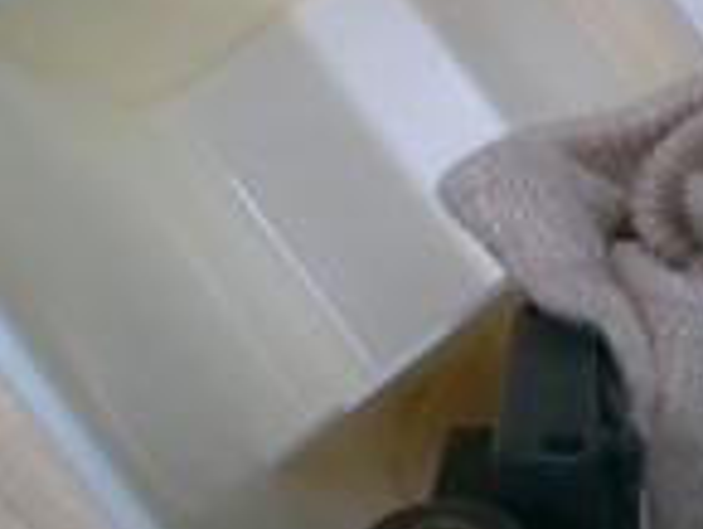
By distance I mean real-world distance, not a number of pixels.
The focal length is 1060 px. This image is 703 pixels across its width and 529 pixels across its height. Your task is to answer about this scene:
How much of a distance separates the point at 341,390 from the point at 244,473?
50mm

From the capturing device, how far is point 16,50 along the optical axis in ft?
0.440

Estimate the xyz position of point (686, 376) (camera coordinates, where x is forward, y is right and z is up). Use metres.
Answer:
(0.081, 0.027, -0.009)

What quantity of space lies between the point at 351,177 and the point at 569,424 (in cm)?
8.9

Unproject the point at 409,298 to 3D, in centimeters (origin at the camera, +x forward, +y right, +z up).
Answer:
(15.8, 0.9, -0.5)

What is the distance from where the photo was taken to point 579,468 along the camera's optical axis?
0.073 metres

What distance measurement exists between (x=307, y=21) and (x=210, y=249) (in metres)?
0.037

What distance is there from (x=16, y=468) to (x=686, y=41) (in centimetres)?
11.5

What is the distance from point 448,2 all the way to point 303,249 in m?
0.043

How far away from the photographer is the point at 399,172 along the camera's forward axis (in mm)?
160

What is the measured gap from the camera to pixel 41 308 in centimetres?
9.6

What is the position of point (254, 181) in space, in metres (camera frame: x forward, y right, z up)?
(0.163, -0.013, 0.012)

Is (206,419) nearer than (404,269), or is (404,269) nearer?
(206,419)

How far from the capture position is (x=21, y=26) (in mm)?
130

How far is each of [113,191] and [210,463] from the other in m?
0.045

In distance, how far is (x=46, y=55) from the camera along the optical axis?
13.8 cm

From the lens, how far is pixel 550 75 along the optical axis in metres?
0.156

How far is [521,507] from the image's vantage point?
7.4 cm

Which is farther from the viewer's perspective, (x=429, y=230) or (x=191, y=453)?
(x=429, y=230)

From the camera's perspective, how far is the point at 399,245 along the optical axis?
0.522 feet
